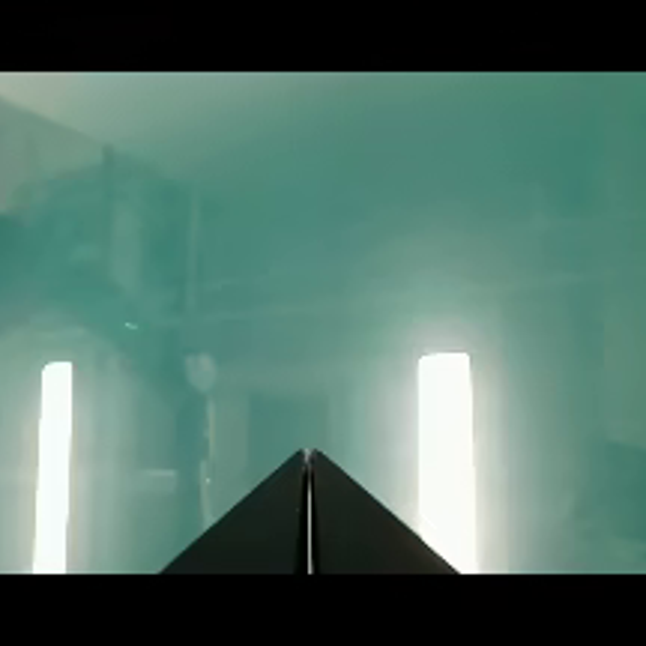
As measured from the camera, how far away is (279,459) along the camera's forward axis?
364 mm

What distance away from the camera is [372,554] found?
4.32 inches

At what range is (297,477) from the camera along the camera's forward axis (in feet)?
0.476

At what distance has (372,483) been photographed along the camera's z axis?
0.336 metres

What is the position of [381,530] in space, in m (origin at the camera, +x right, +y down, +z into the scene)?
(0.010, 0.036, 0.119)

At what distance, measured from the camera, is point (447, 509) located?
1.043ft

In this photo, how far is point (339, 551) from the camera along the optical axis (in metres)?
0.114

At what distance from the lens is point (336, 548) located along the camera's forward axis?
0.379ft

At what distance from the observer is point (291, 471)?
0.149 m

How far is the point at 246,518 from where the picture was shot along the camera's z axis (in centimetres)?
12.3
